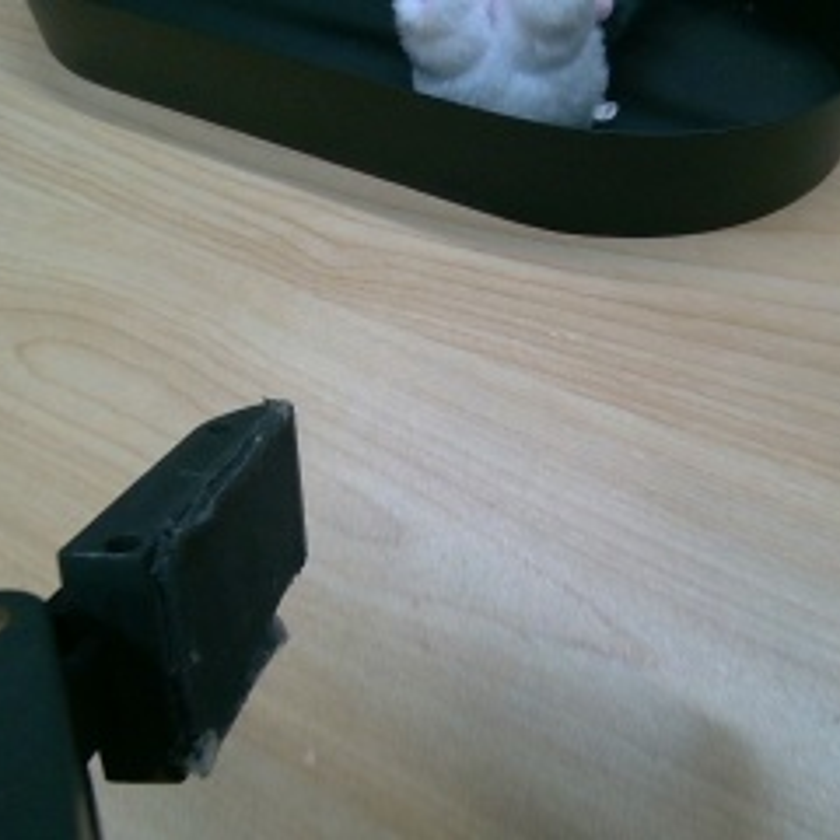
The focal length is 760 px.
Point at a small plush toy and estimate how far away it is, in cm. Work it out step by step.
Position in the image: (505, 54)
Opposite edges: (414, 63), (603, 63)
Size in pixels = 603 - 414 = 189 px
Physical size ≈ 4.8 cm
Depth = focal length × physical size / size in pixels = 760 × 4.8 / 189 = 19.3 cm
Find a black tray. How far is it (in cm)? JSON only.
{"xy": [743, 75], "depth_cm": 24.8}
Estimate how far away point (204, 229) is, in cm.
20.1
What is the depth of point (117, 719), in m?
0.068
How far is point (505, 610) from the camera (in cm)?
13.4
